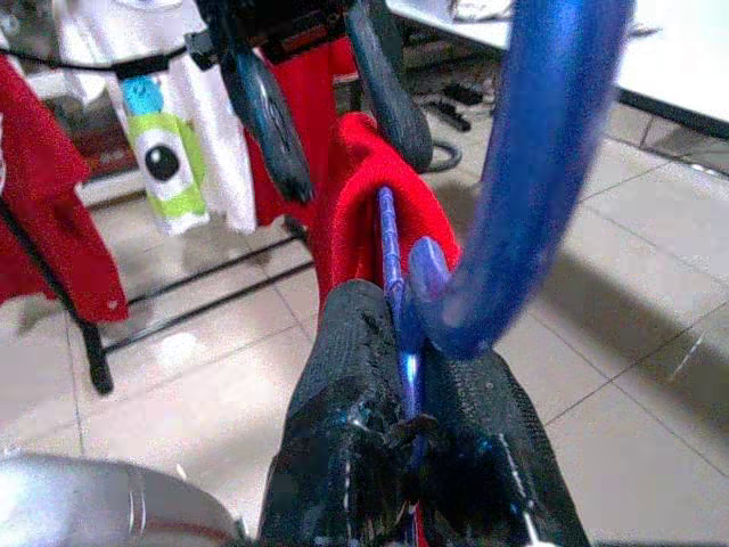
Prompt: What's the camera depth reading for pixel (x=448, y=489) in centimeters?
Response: About 6.0 cm

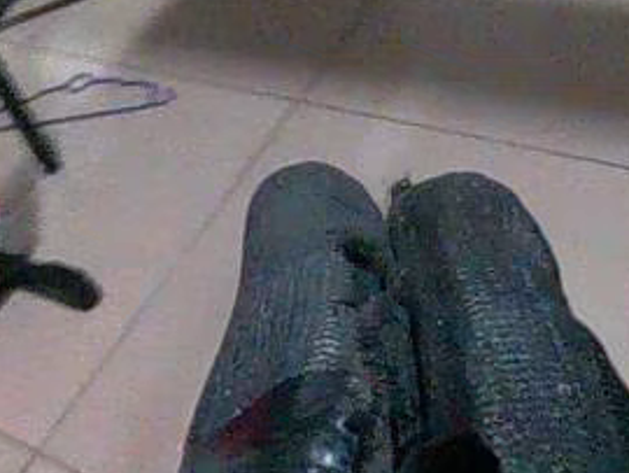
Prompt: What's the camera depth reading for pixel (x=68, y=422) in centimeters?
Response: About 100.9 cm

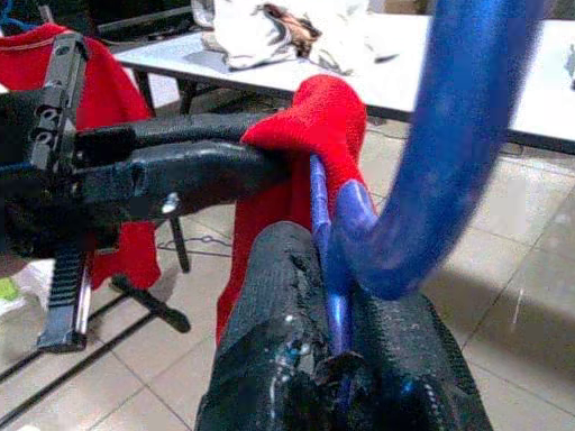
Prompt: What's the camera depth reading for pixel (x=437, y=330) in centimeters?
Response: About 6.6 cm

